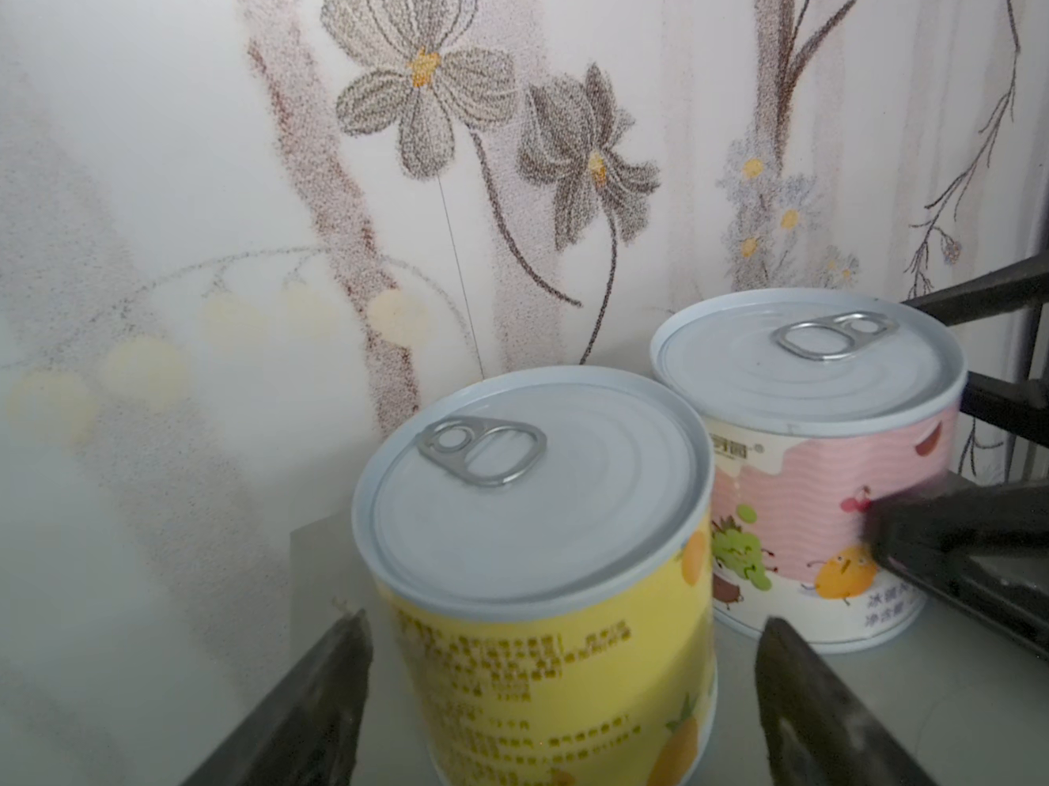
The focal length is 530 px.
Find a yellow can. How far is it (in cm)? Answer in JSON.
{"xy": [534, 499], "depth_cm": 10.5}
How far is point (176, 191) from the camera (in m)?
0.236
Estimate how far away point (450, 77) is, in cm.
27.4
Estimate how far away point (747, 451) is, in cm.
11.9
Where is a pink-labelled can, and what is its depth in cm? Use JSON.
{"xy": [819, 380], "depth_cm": 12.8}
